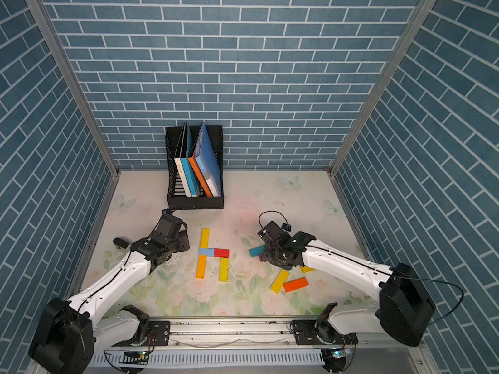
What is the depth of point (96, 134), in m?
1.069
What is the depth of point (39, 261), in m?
0.736
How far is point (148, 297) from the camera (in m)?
0.832
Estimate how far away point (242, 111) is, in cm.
100.6
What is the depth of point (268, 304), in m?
0.817
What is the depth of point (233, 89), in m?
0.929
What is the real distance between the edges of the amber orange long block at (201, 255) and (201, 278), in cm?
8.6
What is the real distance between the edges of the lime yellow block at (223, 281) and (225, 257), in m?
0.090
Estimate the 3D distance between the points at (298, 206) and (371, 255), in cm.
36.1
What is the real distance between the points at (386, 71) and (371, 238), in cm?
66.7
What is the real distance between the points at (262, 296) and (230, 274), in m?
0.139
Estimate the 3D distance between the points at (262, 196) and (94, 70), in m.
0.884
